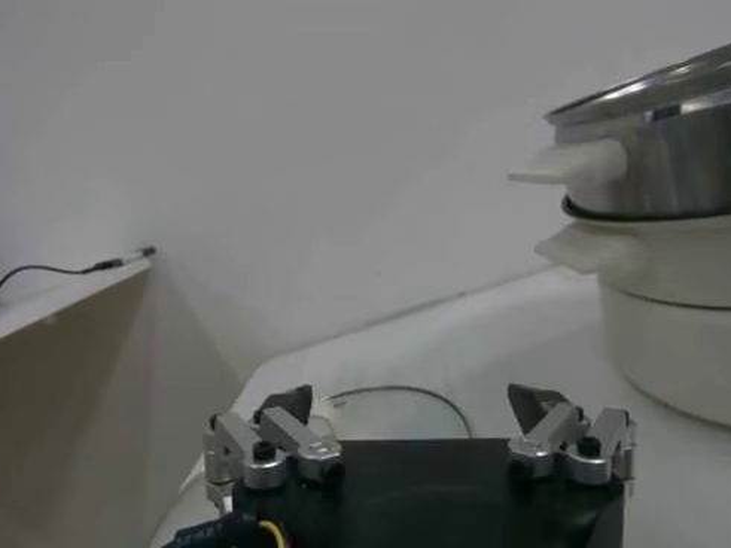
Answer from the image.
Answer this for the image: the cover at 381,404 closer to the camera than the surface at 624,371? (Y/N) N
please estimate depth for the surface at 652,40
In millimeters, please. approx. 607 millimeters
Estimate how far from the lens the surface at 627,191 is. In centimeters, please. approx. 28.1 centimeters
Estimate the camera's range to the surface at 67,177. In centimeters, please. approx. 71.1 centimeters
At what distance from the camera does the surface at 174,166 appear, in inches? approx. 27.4 inches
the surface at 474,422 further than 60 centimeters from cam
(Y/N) N
